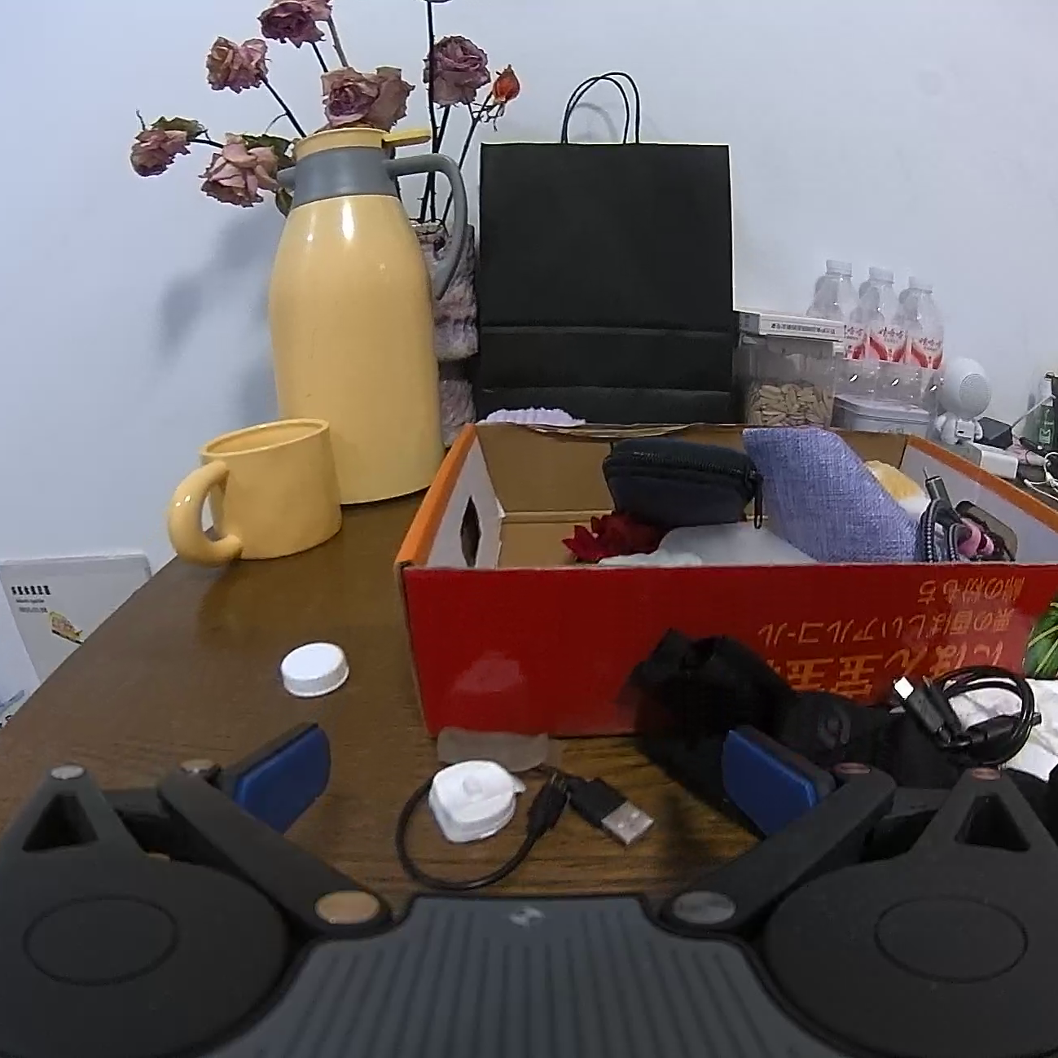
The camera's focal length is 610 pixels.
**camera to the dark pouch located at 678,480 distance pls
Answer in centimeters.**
25.4 centimeters

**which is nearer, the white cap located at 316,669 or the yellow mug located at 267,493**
The white cap

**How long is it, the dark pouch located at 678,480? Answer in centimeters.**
7.0 centimeters

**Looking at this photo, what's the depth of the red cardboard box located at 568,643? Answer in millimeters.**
197 millimeters

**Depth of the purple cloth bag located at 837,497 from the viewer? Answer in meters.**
0.238 meters

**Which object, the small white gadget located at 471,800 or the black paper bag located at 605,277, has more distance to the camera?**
The black paper bag

